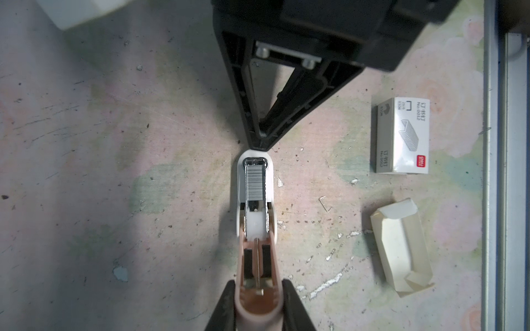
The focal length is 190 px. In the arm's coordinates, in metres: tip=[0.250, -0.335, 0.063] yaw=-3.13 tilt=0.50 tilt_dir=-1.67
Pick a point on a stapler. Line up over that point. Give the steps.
Stapler: at (255, 226)
Where the gripper would land: (256, 287)
Gap right in the image ≈ 0.000 m
Gap up in the image ≈ 0.023 m
Image right, in the arm's axes = (cos(yaw), sin(yaw)) = (cos(-3.13), sin(-3.13)) = (-1.000, -0.012)
Image up, in the arm's axes = (-sin(yaw), cos(yaw)) = (0.012, -1.000)
Move = gap right × image right + gap up × image up = 0.000 × (-1.000, -0.012) + 0.023 × (0.012, -1.000) = (0.000, -0.023) m
Target = tip + move = (0.250, -0.335) + (0.000, -0.023) = (0.250, -0.358) m
Distance to move = √(0.000² + (-0.023)²) = 0.023 m
Lined up to begin with (within 0.02 m)? 0.023 ≥ 0.02, so no
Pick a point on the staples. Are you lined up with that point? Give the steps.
Staples: at (255, 183)
Where the gripper would land: (256, 287)
Gap right in the image ≈ 0.002 m
Gap up in the image ≈ 0.050 m
Image right, in the arm's axes = (cos(yaw), sin(yaw)) = (cos(-3.13), sin(-3.13)) = (-1.000, -0.012)
Image up, in the arm's axes = (-sin(yaw), cos(yaw)) = (0.012, -1.000)
Move = gap right × image right + gap up × image up = 0.002 × (-1.000, -0.012) + 0.050 × (0.012, -1.000) = (-0.001, -0.050) m
Target = tip + move = (0.250, -0.335) + (-0.001, -0.050) = (0.249, -0.385) m
Distance to move = √((-0.001)² + (-0.050)²) = 0.050 m
Lined up (within 0.02 m)? 0.050 ≥ 0.02, so no
